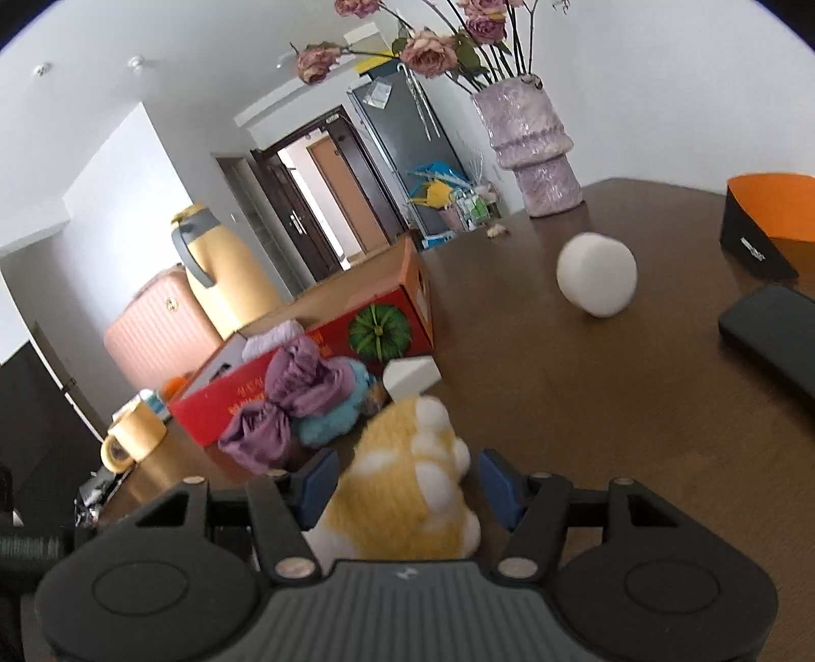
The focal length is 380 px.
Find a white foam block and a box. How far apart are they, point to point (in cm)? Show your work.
White foam block: at (406, 378), depth: about 29.3 cm
Box: at (369, 313), depth: about 33.0 cm
Difference across the image: about 6.4 cm
Depth difference = 33.0 - 29.3 = 3.7 cm
Total distance = sqrt(difference across the image^2 + depth difference^2) = sqrt(6.4^2 + 3.7^2) = 7.4 cm
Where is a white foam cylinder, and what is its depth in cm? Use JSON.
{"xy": [595, 265], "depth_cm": 24.1}
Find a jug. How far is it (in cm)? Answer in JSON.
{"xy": [230, 283], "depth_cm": 59.9}
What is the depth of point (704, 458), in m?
0.133
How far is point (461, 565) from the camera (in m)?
0.061
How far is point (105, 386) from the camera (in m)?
3.189
